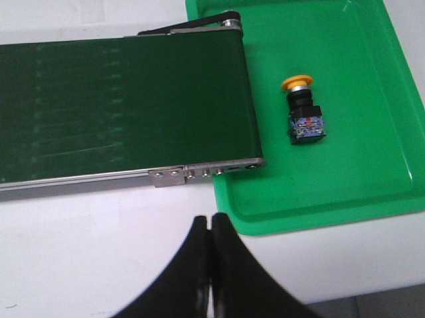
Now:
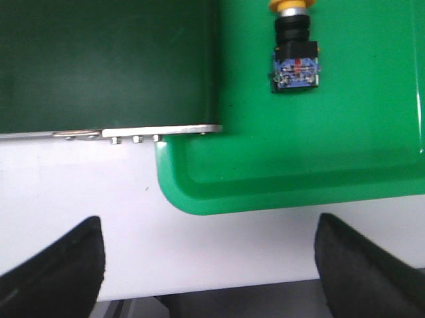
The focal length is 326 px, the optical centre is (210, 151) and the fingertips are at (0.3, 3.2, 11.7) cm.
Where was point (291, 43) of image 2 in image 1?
[301, 107]
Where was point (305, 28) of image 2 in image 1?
[309, 97]
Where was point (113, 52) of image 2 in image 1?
[186, 112]
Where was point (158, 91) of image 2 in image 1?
[220, 137]
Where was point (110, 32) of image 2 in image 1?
[184, 101]
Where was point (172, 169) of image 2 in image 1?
[227, 203]
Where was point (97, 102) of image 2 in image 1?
[179, 147]
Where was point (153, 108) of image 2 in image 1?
[218, 148]
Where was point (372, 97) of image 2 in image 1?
[366, 144]
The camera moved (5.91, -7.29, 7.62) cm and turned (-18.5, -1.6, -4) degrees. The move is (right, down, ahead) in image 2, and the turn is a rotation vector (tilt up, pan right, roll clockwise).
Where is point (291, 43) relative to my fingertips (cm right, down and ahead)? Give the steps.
Match in image 1: (301, 107)
Lens distortion: small
Without the rotation = (301, 107) rotated by (18.5, 1.6, 4) degrees = (328, -2)
Disparity in y = -2 − 43 = -45 px
Pixels from centre = -2 − 151 = -153 px
Depth = (focal length × move down − pixels from centre × move ahead) ÷ disparity = (326 × (-7.29) − (-153) × 7.62) ÷ (-45) = (-2376.54 − (-1165.86)) ÷ (-45) = -1210.68 ÷ (-45) = 26.9 cm
Right of the camera = (x − centre x) × depth ÷ focal length = (291 − 210) × 26.9 ÷ 326 = 6.7 cm
Down from the camera = (y − centre y) × depth ÷ focal length = (43 − 151) × 26.9 ÷ 326 = -8.9 cm
Offset = (right, down, depth) − fingertips = (6.7, -8.9, 26.9) − (0.3, 3.2, 11.7) = (6.4, -12.1, 15.2) cm
Between the fingers? no
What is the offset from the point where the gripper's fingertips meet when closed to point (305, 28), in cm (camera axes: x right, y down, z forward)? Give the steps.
Match in image 1: (309, 97)
Lens distortion: small
Without the rotation = (309, 97) rotated by (18.5, 1.6, 4) degrees = (339, -14)
Disparity in y = -14 − 28 = -42 px
Pixels from centre = -14 − 151 = -165 px
Depth = (focal length × move down − pixels from centre × move ahead) ÷ disparity = (326 × (-7.29) − (-165) × 7.62) ÷ (-42) = (-2376.54 − (-1257.3)) ÷ (-42) = -1119.24 ÷ (-42) = 26.6 cm
Right of the camera = (x − centre x) × depth ÷ focal length = (305 − 210) × 26.6 ÷ 326 = 7.8 cm
Down from the camera = (y − centre y) × depth ÷ focal length = (28 − 151) × 26.6 ÷ 326 = -10.0 cm
Offset = (right, down, depth) − fingertips = (7.8, -10.0, 26.6) − (0.3, 3.2, 11.7) = (7.5, -13.2, 14.9) cm
Between the fingers? no
